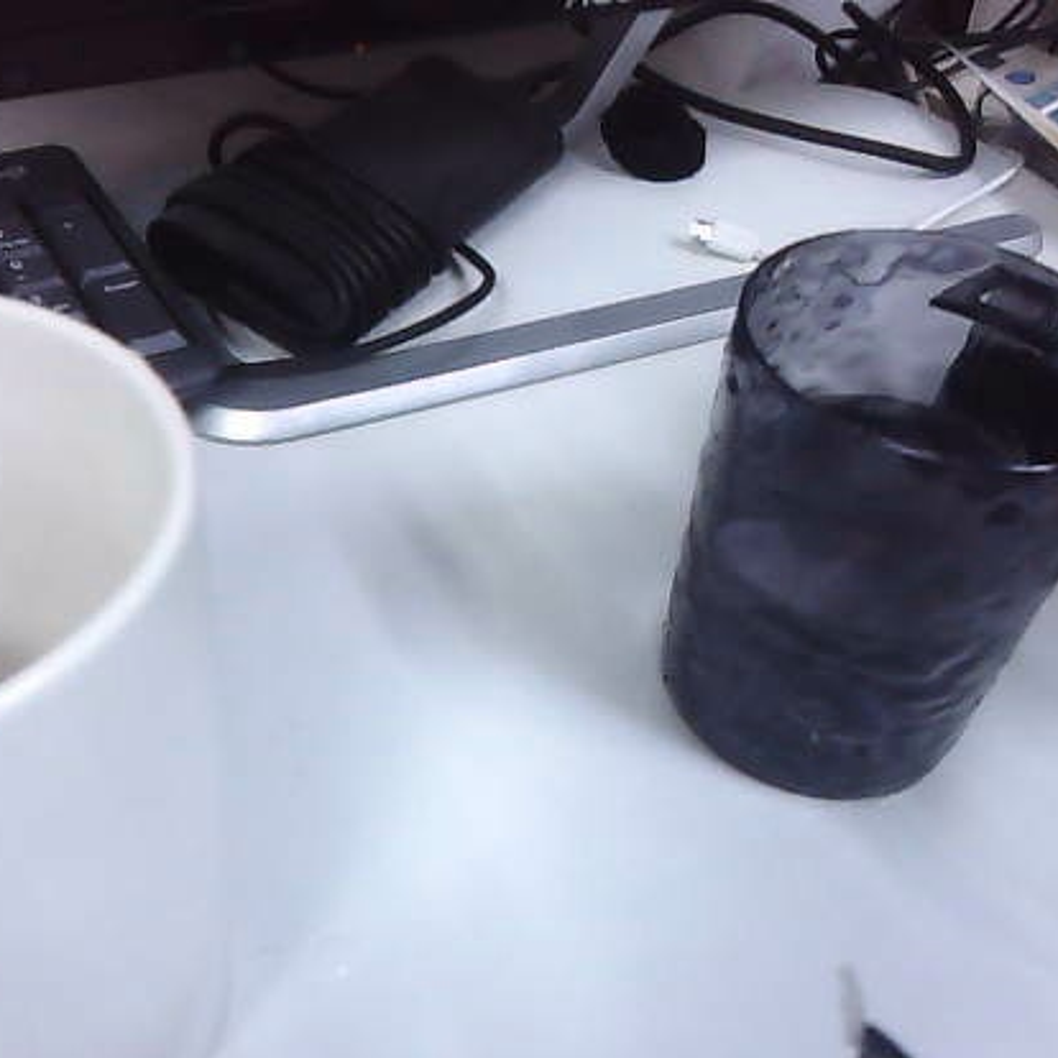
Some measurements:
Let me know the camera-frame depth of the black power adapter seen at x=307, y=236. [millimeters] Looks like 340 mm.
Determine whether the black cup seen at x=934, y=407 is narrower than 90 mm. Yes.
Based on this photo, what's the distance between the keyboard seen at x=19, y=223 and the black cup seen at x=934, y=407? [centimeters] It comes to 26.6 cm.
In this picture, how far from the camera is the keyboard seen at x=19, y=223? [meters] Maybe 0.344 m.
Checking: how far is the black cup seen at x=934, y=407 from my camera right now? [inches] Maybe 9.3 in.
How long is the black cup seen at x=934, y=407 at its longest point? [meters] Probably 0.116 m.
